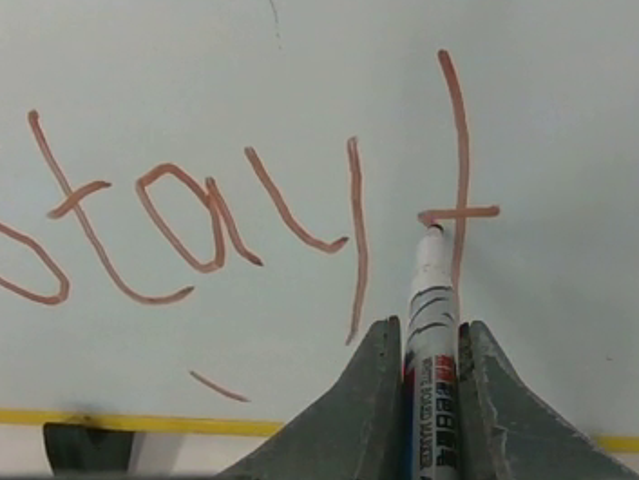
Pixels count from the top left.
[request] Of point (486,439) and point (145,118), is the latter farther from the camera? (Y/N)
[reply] Y.
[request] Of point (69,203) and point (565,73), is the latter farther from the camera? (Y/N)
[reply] N.
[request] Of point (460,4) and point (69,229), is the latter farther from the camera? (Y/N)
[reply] Y.
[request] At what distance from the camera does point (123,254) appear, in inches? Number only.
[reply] 9.8
